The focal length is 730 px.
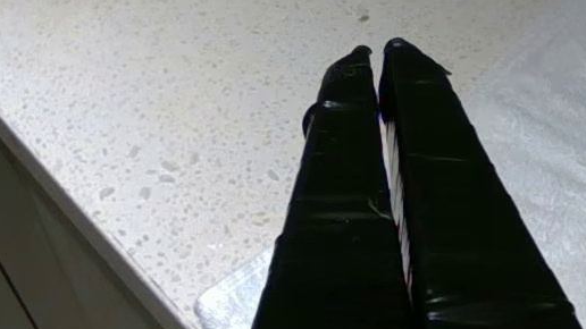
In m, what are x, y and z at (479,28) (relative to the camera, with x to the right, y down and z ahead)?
(0.126, -0.091, 0.488)

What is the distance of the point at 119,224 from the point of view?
39.6 cm

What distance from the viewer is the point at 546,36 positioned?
0.471 metres

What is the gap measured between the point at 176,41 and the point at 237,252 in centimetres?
17.8

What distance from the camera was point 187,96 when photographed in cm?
45.8

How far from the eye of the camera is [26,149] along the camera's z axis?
0.440 meters

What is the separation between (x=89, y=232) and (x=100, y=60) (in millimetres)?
124

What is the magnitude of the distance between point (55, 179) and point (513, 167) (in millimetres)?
253

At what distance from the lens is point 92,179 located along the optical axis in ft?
1.372

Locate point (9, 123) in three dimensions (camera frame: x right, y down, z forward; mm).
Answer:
(-169, -26, 451)

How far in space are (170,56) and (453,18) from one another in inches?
7.53

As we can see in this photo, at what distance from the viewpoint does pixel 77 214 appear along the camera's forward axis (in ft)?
1.383

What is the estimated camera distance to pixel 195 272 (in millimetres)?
373

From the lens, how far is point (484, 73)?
18.00 inches

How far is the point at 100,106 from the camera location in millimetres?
458

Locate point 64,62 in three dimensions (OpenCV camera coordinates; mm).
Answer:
(-149, -67, 486)
